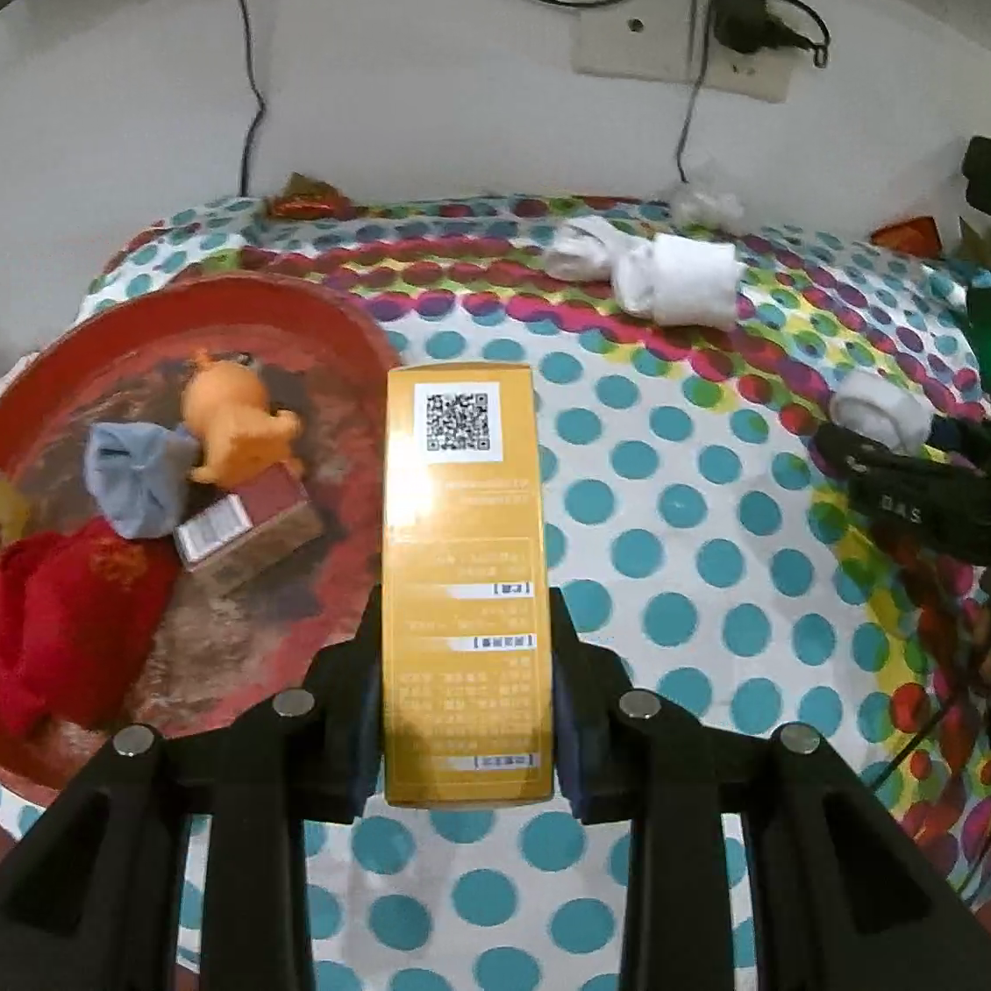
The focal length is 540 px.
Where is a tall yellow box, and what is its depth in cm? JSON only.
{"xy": [466, 620], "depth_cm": 9.1}
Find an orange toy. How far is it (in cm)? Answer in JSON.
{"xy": [246, 438], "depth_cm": 22.3}
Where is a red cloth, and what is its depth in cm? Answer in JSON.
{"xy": [67, 609], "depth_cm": 17.5}
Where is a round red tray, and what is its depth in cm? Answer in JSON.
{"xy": [315, 347], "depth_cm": 31.6}
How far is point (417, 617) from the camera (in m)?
0.091
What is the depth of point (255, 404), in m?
0.245
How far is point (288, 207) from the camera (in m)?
0.408
